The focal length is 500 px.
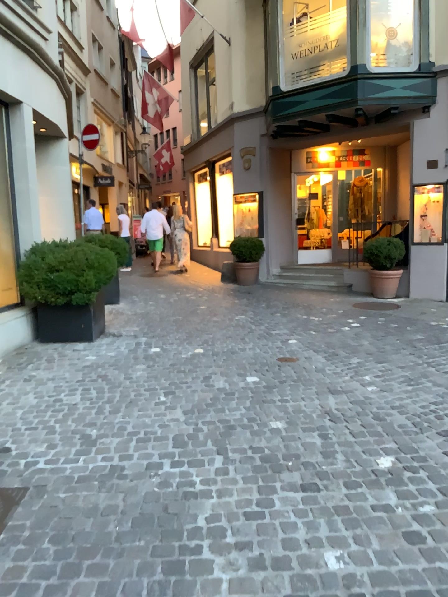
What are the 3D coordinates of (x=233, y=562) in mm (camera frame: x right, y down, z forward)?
(40, 1047, 1940)

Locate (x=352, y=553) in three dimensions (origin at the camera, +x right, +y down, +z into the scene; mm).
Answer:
(513, 1034, 1985)

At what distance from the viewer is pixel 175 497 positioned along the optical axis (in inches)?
94.7

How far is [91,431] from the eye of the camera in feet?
10.4

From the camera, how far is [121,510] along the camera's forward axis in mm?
2297

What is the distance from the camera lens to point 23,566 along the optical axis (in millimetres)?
1923

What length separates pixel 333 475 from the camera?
2580 mm

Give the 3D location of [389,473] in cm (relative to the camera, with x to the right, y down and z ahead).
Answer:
(87, 94, 260)

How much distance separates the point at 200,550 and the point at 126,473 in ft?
2.47

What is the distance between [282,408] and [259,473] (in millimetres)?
949

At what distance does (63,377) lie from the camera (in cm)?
420

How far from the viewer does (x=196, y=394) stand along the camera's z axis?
3828 millimetres

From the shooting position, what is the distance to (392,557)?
77.0 inches

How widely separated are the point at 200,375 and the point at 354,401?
4.30ft

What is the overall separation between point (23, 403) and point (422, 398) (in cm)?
293

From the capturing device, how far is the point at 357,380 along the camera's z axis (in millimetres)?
4102
